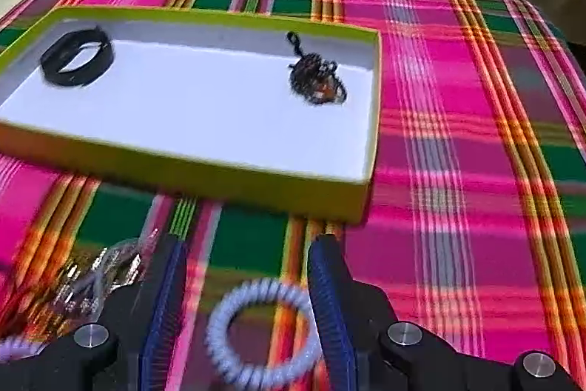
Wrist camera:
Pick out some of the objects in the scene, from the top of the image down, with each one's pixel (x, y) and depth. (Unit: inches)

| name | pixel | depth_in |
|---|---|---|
| black wristband | [64, 49] | 14.0 |
| dark beaded bracelet | [313, 78] | 12.1 |

